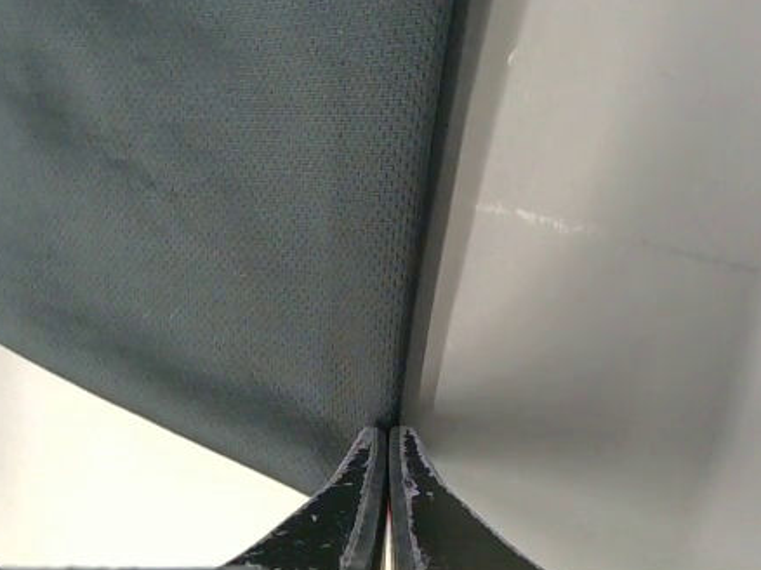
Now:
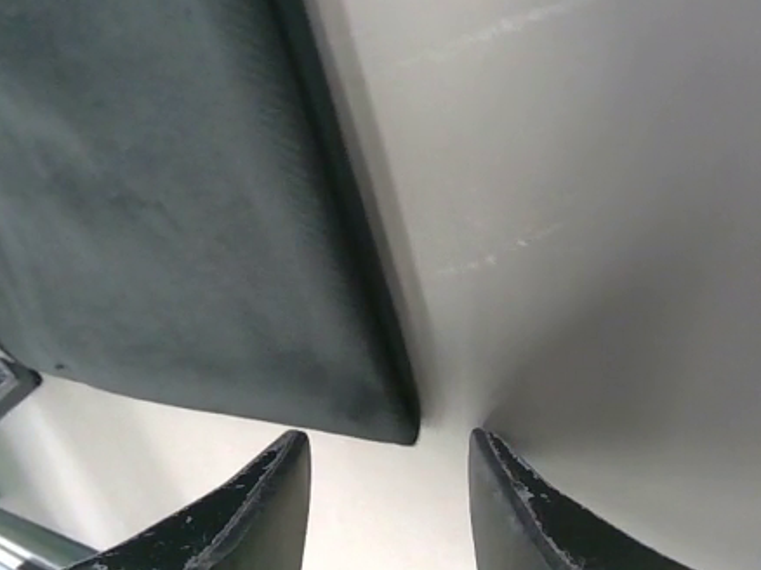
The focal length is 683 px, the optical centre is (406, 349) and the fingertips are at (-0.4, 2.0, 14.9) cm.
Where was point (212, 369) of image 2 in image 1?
[165, 374]
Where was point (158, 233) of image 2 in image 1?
[157, 220]
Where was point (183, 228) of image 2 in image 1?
[195, 231]
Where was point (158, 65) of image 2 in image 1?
[253, 69]
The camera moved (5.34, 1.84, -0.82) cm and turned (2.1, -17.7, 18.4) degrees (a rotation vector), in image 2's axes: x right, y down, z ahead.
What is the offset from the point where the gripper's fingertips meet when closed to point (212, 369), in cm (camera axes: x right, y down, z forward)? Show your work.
In image 1: (165, 374)
Lens distortion: small
Corrected for the turn = (165, 374) rotated by (-2.1, 17.7, -18.4) degrees = (404, 435)
Disparity in x = 404 - 212 = 192 px
Pixels from centre = 404 - 406 = -2 px
Depth = (focal length * move right - pixels from centre * move ahead) / disparity = (683 * 5.34 - (-2) * (-0.82)) / 192 = (3647.22 - 1.64) / 192 = 3645.58 / 192 = 19.0 cm
Right of the camera = (x - centre x) * depth / focal length = (212 - 406) * 19.0 / 683 = -5.4 cm
Down from the camera = (y - centre y) * depth / focal length = (369 - 349) * 19.0 / 683 = 0.6 cm
From the fingertips = (right, down, depth) - fingertips = (-5.4, 0.6, 19.0) - (-0.4, 2.0, 14.9) = (-5.0, -1.4, 4.1) cm
Between the fingers? no
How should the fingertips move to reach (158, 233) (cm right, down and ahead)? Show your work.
In image 1: (157, 220)
Lens distortion: small
Corrected for the turn = (157, 220) rotated by (-2.1, 17.7, -18.4) degrees = (354, 300)
Disparity in x = 354 - 158 = 196 px
Pixels from centre = 354 - 406 = -52 px
Depth = (focal length * move right - pixels from centre * move ahead) / disparity = (683 * 5.34 - (-52) * (-0.82)) / 196 = (3647.22 - 42.64) / 196 = 3604.58 / 196 = 18.4 cm
Right of the camera = (x - centre x) * depth / focal length = (158 - 406) * 18.4 / 683 = -6.7 cm
Down from the camera = (y - centre y) * depth / focal length = (233 - 349) * 18.4 / 683 = -3.1 cm
From the fingertips = (right, down, depth) - fingertips = (-6.7, -3.1, 18.4) - (-0.4, 2.0, 14.9) = (-6.3, -5.1, 3.5) cm
Between the fingers? no
